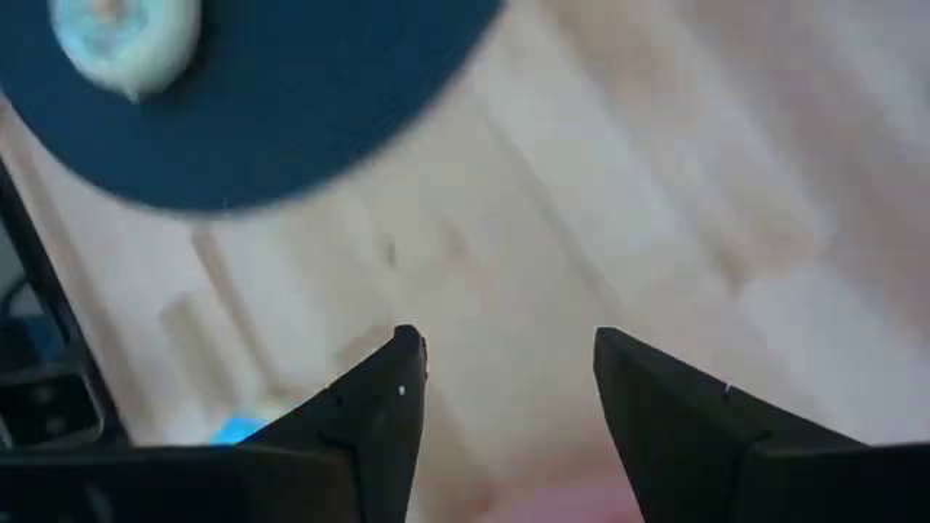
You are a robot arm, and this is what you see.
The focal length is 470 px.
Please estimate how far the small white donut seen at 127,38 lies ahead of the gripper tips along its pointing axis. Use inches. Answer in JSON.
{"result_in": 7}
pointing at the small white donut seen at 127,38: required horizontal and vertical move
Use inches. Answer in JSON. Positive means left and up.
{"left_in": 7, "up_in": 3}
